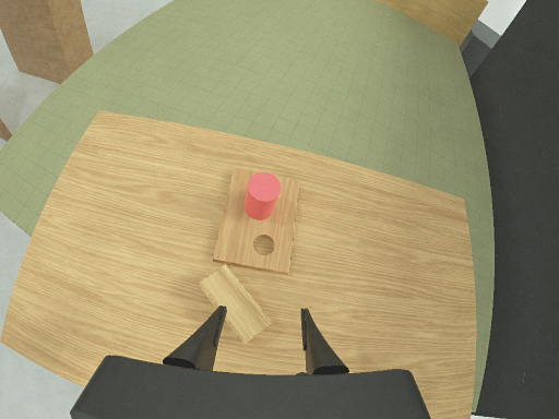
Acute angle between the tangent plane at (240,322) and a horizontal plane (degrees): 1
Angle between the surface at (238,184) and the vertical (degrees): 90
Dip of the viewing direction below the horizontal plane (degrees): 62
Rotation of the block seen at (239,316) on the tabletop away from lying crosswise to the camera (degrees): 50
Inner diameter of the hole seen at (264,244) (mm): 24
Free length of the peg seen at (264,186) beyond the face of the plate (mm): 46
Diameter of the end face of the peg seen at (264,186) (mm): 35
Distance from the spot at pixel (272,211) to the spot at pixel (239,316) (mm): 122
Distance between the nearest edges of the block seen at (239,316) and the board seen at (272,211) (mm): 8
